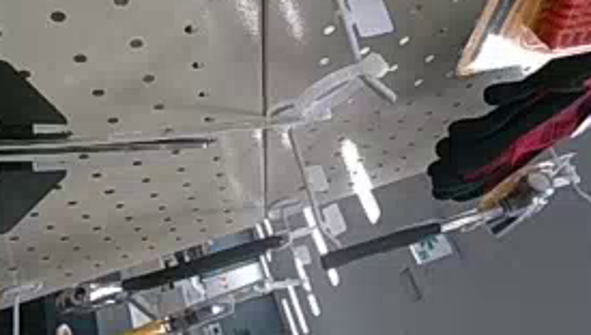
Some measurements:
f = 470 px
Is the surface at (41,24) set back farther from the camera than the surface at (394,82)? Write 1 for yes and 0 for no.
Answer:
0
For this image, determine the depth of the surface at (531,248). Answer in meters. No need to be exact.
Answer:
2.13m.
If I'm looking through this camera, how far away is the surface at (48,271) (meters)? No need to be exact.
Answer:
0.44m.
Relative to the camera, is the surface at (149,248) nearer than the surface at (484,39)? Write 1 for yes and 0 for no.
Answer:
0
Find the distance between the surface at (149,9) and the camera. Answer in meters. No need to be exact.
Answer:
0.22m.
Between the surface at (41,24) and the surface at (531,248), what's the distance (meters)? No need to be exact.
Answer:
2.28m.
